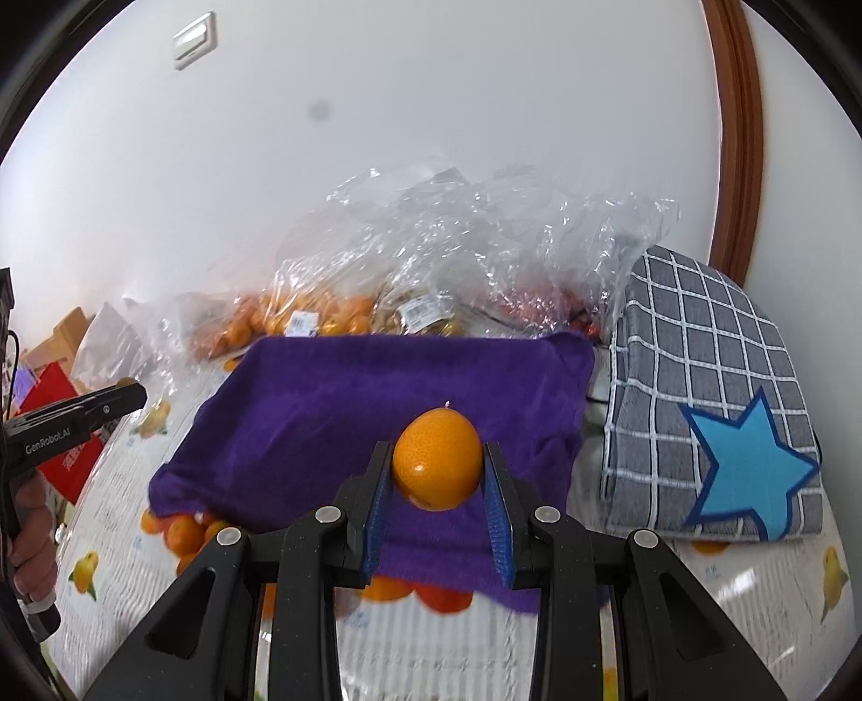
Q1. Imagine someone sliding the orange fruit at pixel (438, 451) over to the purple towel at pixel (297, 419). Right or left, in the image? Format: JSON
A1. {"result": "left"}

Q2. Hey, can you tell me if the orange fruit at pixel (438, 451) is wider than 8 centimeters? Format: JSON
A2. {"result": false}

Q3. does moving the orange fruit at pixel (438, 451) to the purple towel at pixel (297, 419) mean bringing it closer to the camera or farther from the camera? Format: JSON
A3. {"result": "farther"}

